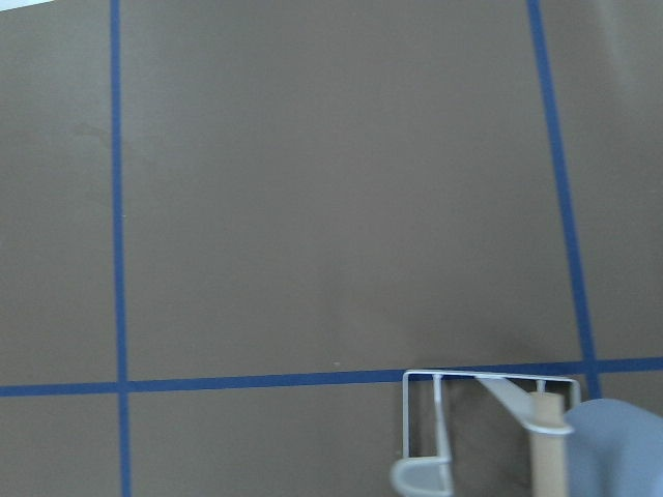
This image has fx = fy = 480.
(1) Please compare the spot at pixel (76, 67) and the spot at pixel (201, 457) and say which is nearer to the camera.
Solution: The spot at pixel (201, 457)
(2) Please compare the spot at pixel (82, 175) and the spot at pixel (620, 260) and say which is nearer to the camera.
Solution: The spot at pixel (620, 260)
(3) Please compare the spot at pixel (584, 418) and the spot at pixel (322, 161) and say which is nearer to the camera.
Solution: The spot at pixel (584, 418)
